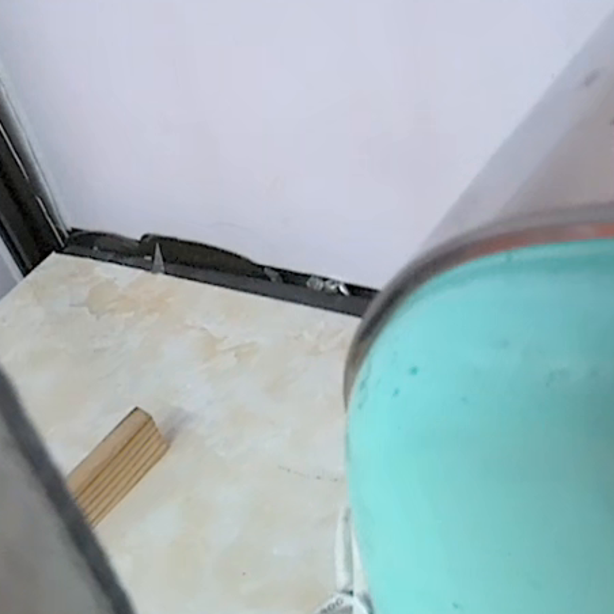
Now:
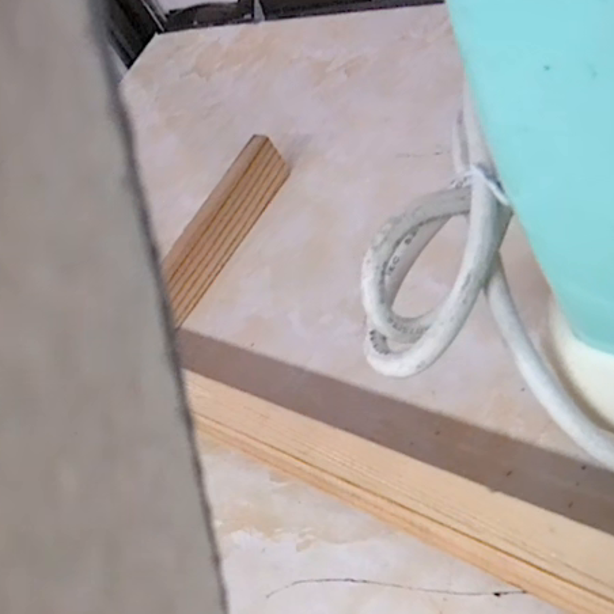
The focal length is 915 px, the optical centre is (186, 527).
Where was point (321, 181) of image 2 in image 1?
[197, 470]
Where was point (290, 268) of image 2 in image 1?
[153, 563]
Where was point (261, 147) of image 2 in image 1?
[142, 424]
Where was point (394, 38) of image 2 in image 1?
[288, 334]
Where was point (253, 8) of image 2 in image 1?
[153, 253]
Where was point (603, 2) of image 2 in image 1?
[528, 585]
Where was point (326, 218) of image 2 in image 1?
[199, 516]
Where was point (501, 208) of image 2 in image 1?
out of view
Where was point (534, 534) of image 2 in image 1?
out of view
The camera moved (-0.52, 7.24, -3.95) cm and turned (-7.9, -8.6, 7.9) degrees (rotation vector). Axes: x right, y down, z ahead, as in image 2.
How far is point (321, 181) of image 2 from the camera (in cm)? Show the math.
Same point in image 1: (197, 470)
Lens distortion: small, but non-square pixels can throw off triangulation
Depth ≈ 44.9 cm
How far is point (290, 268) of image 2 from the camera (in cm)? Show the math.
Same point in image 1: (153, 563)
Lens distortion: small, but non-square pixels can throw off triangulation
Depth ≈ 43.0 cm
